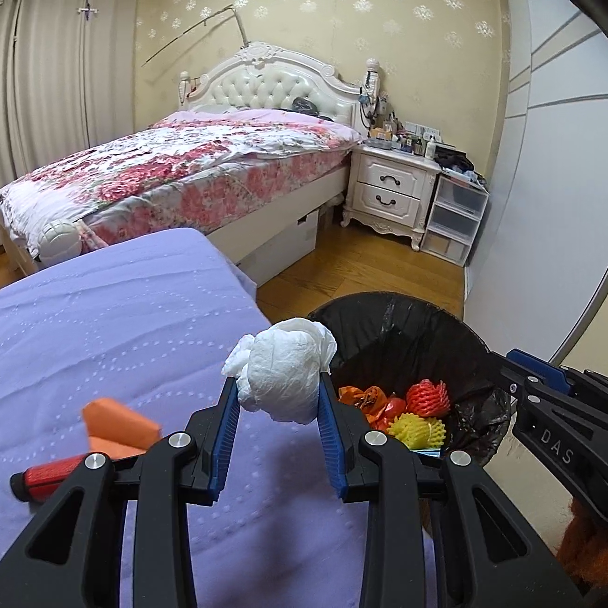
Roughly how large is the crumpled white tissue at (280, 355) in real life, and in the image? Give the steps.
True size ≈ 3.8 cm
Opposite edges: (263, 411), (292, 318)
Size in the image = sqrt((292 - 263)^2 + (411 - 318)^2) = 97 px
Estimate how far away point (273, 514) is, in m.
0.119
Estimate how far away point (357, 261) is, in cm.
147.5
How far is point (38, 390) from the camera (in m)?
0.160
